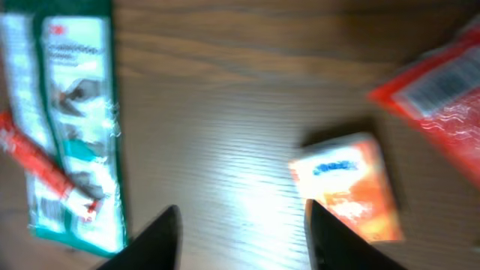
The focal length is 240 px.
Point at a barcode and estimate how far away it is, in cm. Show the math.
Location: (448, 82)
Edges: (435, 69), (453, 101)
Size in pixels = √((453 − 435)² + (101 − 69)²) = 37 px
Physical size ≈ 2.0 cm
Distance from the camera = focal length × physical size / size in pixels = 240 × 2.0 / 37 = 13.0 cm
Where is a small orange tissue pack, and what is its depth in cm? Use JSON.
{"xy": [339, 172], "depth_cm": 16.6}
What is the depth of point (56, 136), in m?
0.25
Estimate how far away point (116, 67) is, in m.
0.22
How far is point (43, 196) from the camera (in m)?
0.28
